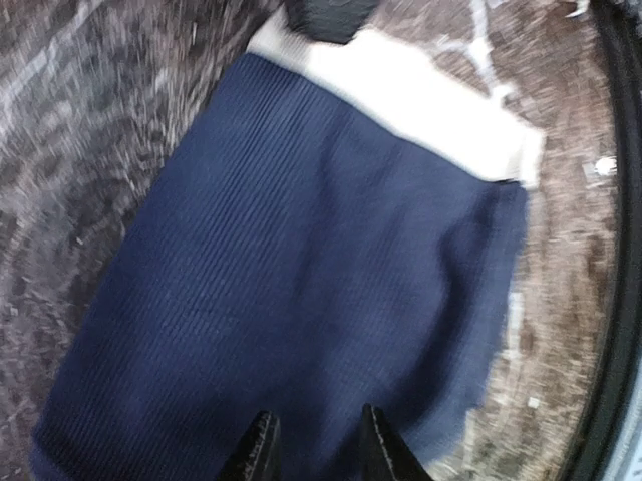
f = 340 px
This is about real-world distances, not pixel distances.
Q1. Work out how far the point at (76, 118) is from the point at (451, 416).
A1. around 203mm

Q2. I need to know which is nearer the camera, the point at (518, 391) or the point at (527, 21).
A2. the point at (518, 391)

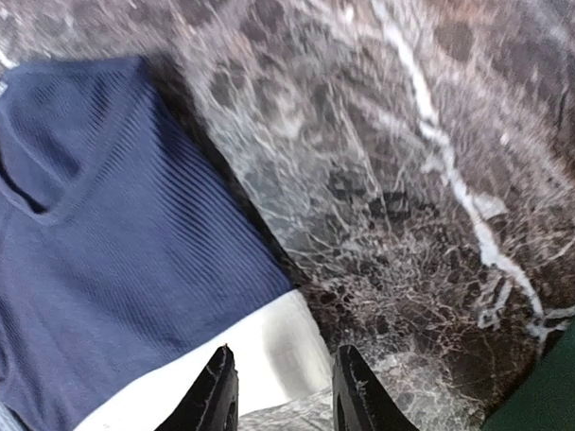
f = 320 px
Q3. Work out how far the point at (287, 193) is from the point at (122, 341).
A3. around 101mm

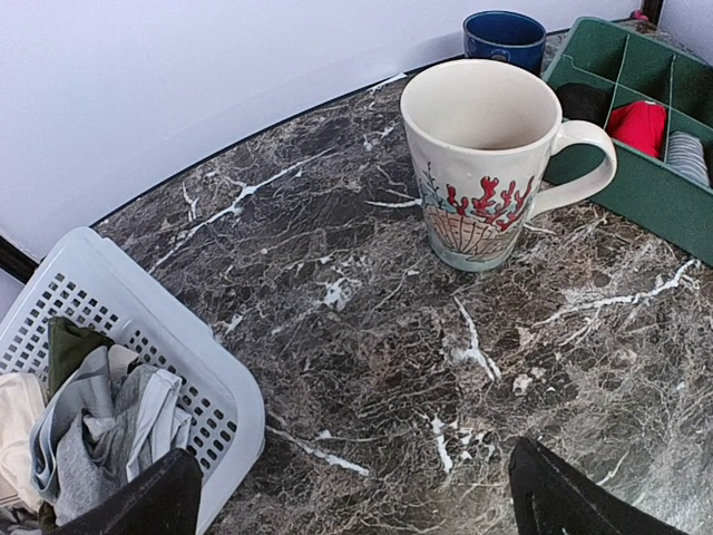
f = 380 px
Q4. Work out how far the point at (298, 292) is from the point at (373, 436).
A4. around 133mm

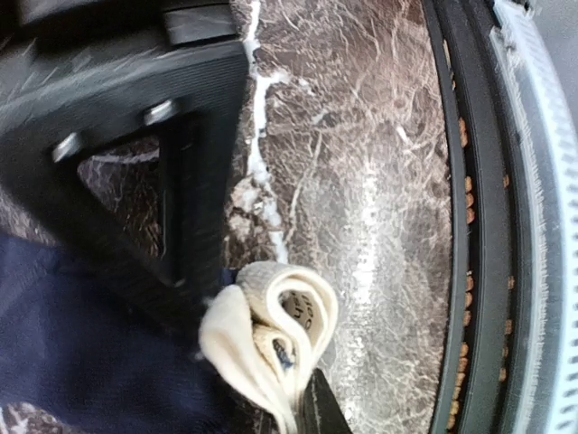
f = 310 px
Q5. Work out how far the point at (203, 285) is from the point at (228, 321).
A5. around 13mm

